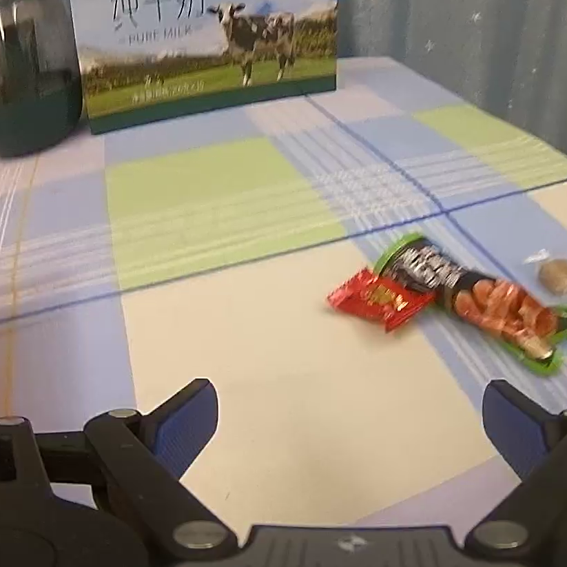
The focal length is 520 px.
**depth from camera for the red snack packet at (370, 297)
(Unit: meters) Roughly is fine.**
0.27 meters

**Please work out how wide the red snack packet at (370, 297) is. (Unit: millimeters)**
24 millimeters

